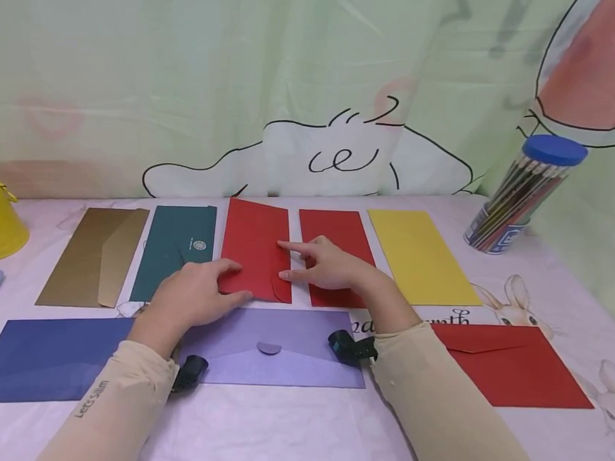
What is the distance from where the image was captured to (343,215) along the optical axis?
661mm

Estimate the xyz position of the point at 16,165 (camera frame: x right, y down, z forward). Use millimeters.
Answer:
(-476, -118, 510)

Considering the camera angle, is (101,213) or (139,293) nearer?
(139,293)

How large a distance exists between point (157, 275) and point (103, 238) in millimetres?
120

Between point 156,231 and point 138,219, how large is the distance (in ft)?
0.15

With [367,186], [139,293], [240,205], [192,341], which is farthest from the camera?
[367,186]

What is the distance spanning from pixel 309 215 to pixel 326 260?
0.613 ft

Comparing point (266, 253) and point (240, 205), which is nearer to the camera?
point (266, 253)

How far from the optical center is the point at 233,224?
57.6 centimetres

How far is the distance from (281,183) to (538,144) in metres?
0.38

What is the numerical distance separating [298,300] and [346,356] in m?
0.10

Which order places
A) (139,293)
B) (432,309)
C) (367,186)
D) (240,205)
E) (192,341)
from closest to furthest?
(192,341), (139,293), (432,309), (240,205), (367,186)

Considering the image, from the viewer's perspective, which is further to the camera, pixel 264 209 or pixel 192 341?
pixel 264 209

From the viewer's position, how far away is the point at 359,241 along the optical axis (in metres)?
0.61

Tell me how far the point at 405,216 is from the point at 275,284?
30.1cm

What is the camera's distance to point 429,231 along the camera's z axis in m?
0.66

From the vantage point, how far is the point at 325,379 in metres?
0.43

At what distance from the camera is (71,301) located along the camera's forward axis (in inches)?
17.34

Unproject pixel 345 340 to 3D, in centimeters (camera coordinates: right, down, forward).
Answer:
(4.3, 14.6, 44.4)

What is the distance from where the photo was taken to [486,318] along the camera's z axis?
0.54 metres

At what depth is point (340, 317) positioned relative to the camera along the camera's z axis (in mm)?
499

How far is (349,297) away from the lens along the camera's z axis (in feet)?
1.73

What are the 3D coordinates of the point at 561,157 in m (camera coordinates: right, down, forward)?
(0.312, -0.103, 0.503)
